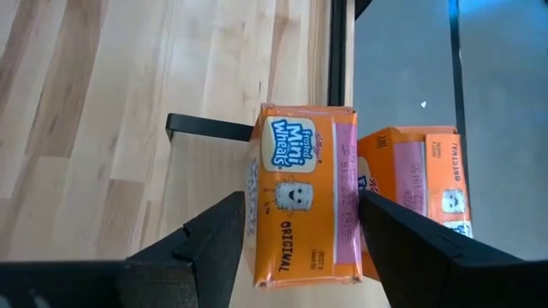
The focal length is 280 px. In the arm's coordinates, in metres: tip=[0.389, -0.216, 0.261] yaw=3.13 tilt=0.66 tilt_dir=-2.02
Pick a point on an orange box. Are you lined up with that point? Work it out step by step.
Orange box: pixel (301, 236)
Going straight down, the gripper lands at: (306, 201)
Offset right in the picture ≈ -0.005 m
Offset up in the picture ≈ -0.013 m
Picture right, in the arm's axes = (cos(yaw), sin(yaw)) = (cos(3.13), sin(3.13)) = (-1.000, 0.012)
Picture up, in the arm's axes = (-sin(yaw), cos(yaw)) = (-0.012, -1.000)
Move = offset right · picture right + offset up · picture up = -0.005 · (-1.000, 0.012) + (-0.013) · (-0.012, -1.000) = (0.005, 0.013) m
Goal = tip + move = (0.389, -0.216) + (0.005, 0.013) = (0.394, -0.203) m
Distance to move = √(0.005² + 0.013²) = 0.014 m
Lined up (within 0.02 m)? 0.014 < 0.02, so yes
